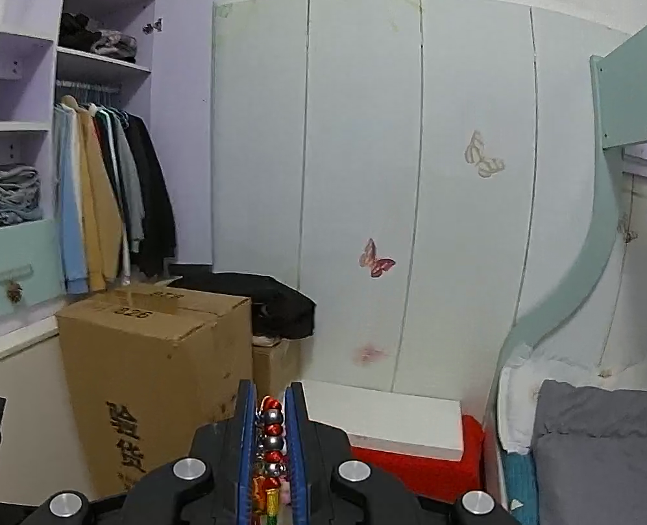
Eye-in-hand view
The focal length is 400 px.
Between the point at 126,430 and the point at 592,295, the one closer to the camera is the point at 126,430.
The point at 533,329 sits 124.1 cm from the camera.
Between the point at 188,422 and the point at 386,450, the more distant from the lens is the point at 386,450.
